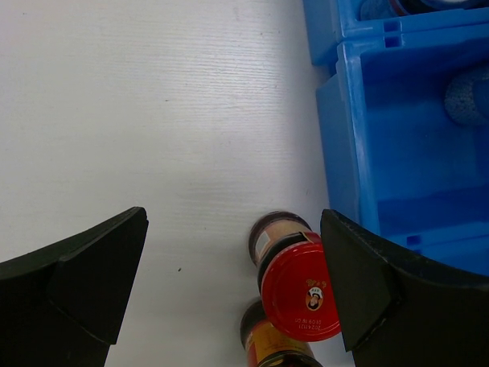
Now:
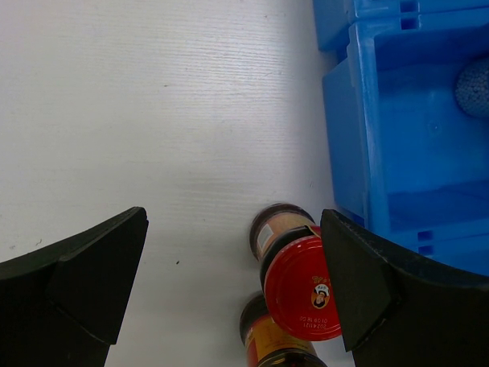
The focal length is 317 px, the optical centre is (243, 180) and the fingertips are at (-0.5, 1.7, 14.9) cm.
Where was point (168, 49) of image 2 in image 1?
[169, 66]
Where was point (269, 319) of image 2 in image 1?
[268, 323]
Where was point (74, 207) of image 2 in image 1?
[78, 217]
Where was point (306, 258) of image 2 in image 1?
[300, 262]
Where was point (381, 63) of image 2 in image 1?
[369, 78]
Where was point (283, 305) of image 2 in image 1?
[279, 307]
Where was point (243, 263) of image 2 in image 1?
[242, 270]
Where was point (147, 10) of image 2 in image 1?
[149, 30]
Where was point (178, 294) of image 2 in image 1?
[180, 301]
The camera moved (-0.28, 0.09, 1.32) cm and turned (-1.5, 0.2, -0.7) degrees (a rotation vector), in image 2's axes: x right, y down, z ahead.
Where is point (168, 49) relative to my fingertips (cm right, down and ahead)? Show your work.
Same point in image 1: (169, 66)
Lens distortion: small
Without the rotation = (169, 66) rotated by (1.5, -0.2, 0.7) degrees = (169, 56)
Shift in y = 56 - 49 = 7 px, too small to triangulate
Estimated depth ≈ 29.9 cm
Right of the camera = (x - centre x) · depth / focal length = (168 - 243) · 29.9 / 317 = -7.1 cm
Down from the camera = (y - centre y) · depth / focal length = (49 - 180) · 29.9 / 317 = -12.4 cm
From the fingertips = (right, down, depth) - fingertips = (-7.1, -12.4, 29.9) - (-0.5, 1.7, 14.9) = (-6.6, -14.1, 15.0) cm
Is that point where the fingertips would close? no
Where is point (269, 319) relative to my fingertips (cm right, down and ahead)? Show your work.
Same point in image 1: (268, 323)
Lens distortion: small
Without the rotation = (268, 323) rotated by (1.5, -0.2, 0.7) degrees = (265, 313)
Shift in y = 313 - 319 = -6 px, too small to triangulate
Estimated depth ≈ 27.9 cm
Right of the camera ≈ 2.4 cm
Down from the camera ≈ 12.4 cm
From the fingertips = (right, down, depth) - fingertips = (2.4, 12.4, 27.9) - (-0.5, 1.7, 14.9) = (2.9, 10.7, 13.0) cm
Is that point where the fingertips would close? no
